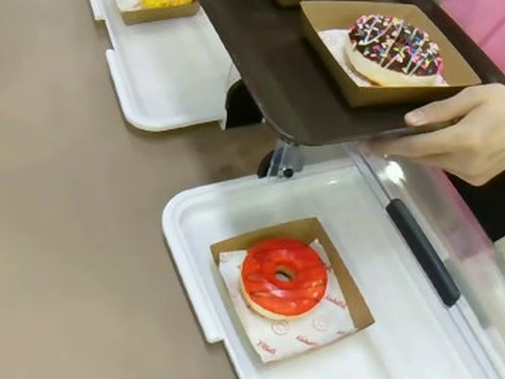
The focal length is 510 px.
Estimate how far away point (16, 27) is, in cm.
68.6
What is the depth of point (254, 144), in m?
0.659
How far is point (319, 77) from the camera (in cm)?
43.9
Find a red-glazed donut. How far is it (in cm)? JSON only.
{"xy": [284, 274], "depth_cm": 53.1}
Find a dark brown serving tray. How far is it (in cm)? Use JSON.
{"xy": [300, 98], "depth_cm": 41.6}
